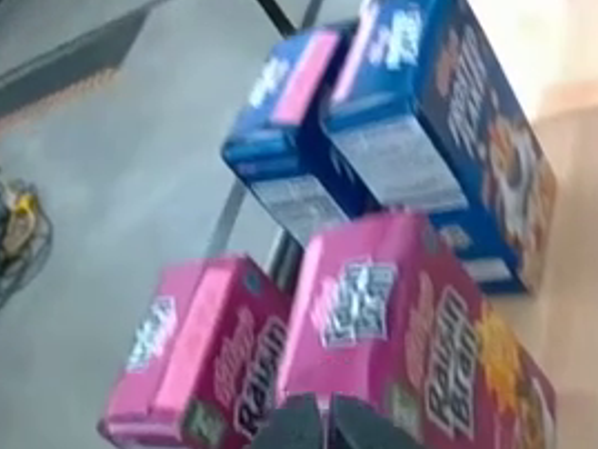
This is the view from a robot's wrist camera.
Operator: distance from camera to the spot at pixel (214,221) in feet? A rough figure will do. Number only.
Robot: 7
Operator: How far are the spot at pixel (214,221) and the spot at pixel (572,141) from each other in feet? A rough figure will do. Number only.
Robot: 6
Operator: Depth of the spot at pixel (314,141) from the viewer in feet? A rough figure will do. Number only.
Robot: 1
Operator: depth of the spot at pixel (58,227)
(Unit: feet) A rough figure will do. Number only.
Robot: 9
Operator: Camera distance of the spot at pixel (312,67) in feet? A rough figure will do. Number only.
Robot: 1
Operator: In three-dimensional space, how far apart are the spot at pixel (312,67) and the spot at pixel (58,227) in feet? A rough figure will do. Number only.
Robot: 9
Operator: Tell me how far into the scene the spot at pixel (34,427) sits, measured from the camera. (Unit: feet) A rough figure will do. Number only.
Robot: 7
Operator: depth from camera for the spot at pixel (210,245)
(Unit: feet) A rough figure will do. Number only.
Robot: 7
